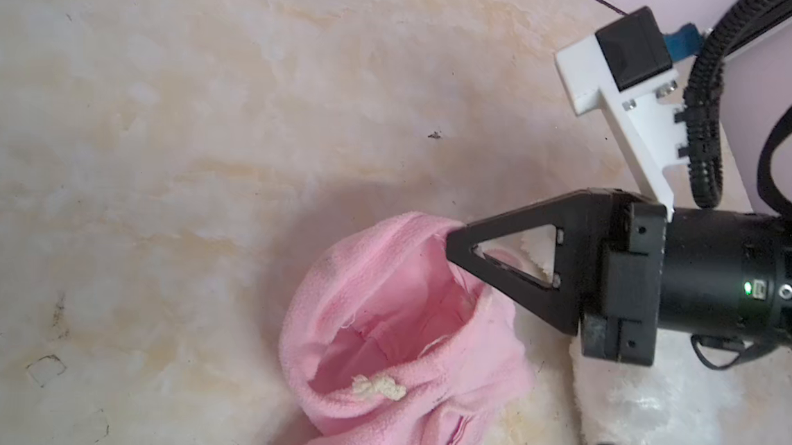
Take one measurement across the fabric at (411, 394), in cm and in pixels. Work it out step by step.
True size ≈ 13.3 cm
Edges: (287, 315), (481, 439)
Apparent size = √((481 − 287)² + (439 − 315)²) = 230 px
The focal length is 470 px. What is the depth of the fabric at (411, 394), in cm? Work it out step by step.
Distance = focal length × true size ÷ apparent size = 470 × 13.3 ÷ 230 = 27.2 cm
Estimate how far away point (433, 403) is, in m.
0.253
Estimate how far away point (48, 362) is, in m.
0.226
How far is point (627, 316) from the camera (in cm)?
19.4
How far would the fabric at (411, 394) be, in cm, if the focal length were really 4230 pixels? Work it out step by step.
Distance = focal length × true size ÷ apparent size = 4230 × 13.3 ÷ 230 = 244.6 cm
